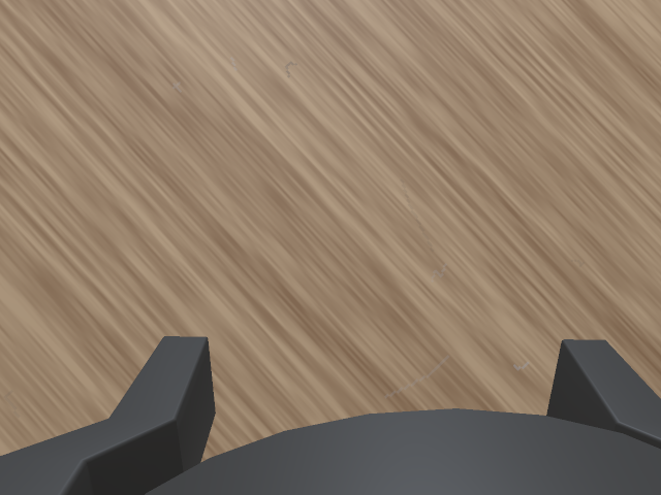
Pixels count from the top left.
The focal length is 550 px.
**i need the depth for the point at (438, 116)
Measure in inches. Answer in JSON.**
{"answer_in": 6.2}

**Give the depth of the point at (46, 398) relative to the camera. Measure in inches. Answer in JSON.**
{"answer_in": 5.6}

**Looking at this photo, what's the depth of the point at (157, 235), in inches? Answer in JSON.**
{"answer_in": 5.8}

